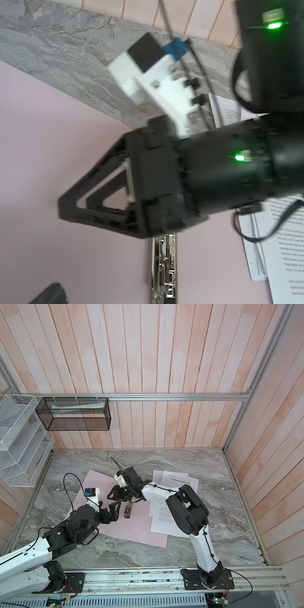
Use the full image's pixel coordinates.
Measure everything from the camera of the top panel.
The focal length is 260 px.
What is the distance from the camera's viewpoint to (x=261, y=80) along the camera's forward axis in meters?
0.14

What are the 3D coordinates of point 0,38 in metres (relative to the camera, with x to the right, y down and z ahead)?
(-0.210, -0.151, 0.399)

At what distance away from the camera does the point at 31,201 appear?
0.930ft

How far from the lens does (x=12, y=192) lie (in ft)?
0.93

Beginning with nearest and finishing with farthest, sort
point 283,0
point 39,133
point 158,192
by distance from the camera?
point 283,0 < point 158,192 < point 39,133

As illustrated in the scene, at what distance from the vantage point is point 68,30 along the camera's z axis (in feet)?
1.47

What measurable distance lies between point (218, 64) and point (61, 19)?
30.5 centimetres

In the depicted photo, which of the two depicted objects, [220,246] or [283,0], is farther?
[220,246]

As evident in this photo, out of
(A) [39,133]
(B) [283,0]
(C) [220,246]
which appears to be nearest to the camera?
(B) [283,0]

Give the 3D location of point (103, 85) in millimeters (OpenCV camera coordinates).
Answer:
(-70, -95, 404)

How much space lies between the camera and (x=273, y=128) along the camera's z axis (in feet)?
0.51

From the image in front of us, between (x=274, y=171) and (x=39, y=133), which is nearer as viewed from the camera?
(x=274, y=171)

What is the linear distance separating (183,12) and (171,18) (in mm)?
30

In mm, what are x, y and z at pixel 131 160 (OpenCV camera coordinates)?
(-12, 5, 168)

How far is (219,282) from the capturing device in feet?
0.92

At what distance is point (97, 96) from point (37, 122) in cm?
8.9

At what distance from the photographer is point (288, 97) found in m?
0.13

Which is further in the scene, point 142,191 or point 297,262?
point 297,262

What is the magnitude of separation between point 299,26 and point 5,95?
34.1 cm

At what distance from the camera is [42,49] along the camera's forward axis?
16.11 inches

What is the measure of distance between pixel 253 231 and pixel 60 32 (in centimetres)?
41.4

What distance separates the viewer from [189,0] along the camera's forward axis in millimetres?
547

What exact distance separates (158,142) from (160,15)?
494 mm
